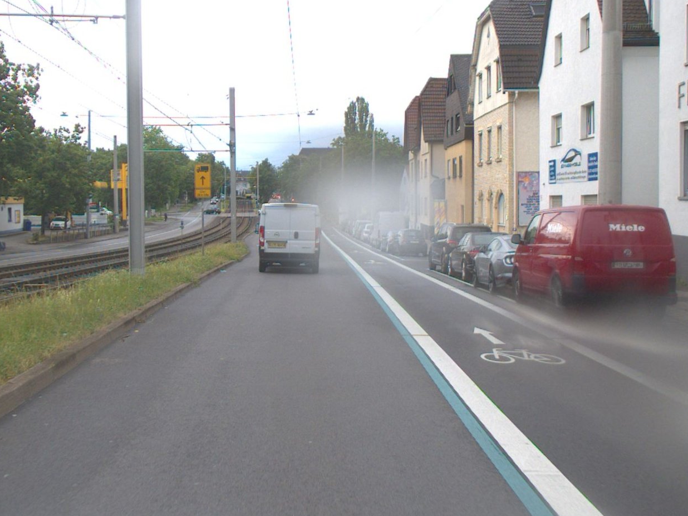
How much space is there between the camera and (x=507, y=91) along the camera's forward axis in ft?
145

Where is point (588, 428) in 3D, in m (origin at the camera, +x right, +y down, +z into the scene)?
(1.92, 1.28, 7.20)

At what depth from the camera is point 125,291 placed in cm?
1637

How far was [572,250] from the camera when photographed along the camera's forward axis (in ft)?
51.0

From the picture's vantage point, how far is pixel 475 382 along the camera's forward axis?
9.17m

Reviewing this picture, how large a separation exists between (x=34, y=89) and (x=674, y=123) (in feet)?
151

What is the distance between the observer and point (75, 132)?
75559 mm

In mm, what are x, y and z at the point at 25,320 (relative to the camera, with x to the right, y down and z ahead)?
(-3838, 722, 10715)

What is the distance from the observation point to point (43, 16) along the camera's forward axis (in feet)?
73.2

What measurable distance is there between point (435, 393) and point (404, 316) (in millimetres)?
7189

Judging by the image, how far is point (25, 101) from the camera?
59.6 meters

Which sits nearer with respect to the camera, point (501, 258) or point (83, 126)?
point (501, 258)

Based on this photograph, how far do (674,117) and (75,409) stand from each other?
19969 millimetres

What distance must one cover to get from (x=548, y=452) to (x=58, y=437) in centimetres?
352

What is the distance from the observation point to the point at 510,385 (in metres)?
8.96

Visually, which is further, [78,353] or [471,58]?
[471,58]

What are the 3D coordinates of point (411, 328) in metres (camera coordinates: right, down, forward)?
(1.02, 1.03, 13.89)

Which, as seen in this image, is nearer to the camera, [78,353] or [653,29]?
[78,353]

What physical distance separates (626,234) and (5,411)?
11.2m

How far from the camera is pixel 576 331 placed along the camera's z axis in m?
13.6

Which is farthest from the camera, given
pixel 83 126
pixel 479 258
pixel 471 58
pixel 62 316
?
pixel 83 126

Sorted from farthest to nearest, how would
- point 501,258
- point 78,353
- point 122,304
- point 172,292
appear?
point 501,258 → point 172,292 → point 122,304 → point 78,353

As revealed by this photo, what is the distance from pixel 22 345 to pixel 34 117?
4868 centimetres
